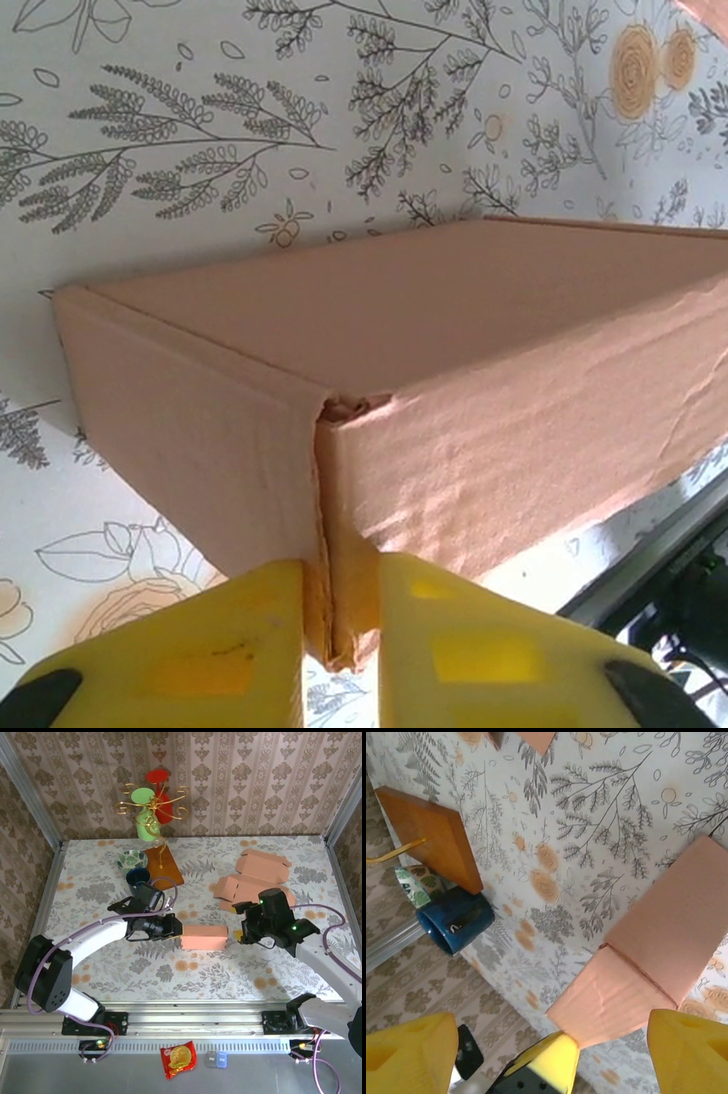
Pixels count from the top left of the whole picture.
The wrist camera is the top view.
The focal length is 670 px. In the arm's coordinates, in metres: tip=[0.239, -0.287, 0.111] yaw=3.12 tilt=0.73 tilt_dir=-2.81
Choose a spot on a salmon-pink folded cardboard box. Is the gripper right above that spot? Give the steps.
Salmon-pink folded cardboard box: pixel (513, 363)
Spot straight below the gripper: (269, 543)
Gap right in the picture ≈ 0.028 m
Gap up in the picture ≈ 0.029 m
Picture right, in the arm's axes = (cos(yaw), sin(yaw)) = (cos(3.12), sin(3.12)) = (-1.000, 0.022)
Picture up, in the arm's axes = (-sin(yaw), cos(yaw)) = (-0.022, -1.000)
Move = gap right · picture right + gap up · picture up = 0.028 · (-1.000, 0.022) + 0.029 · (-0.022, -1.000) = (-0.029, -0.028) m
New position = tip + move = (0.239, -0.287) + (-0.029, -0.028) = (0.210, -0.315) m
Length of the move = √((-0.029)² + (-0.028)²) = 0.040 m
Lined up (within 0.02 m)? 0.040 ≥ 0.02, so no
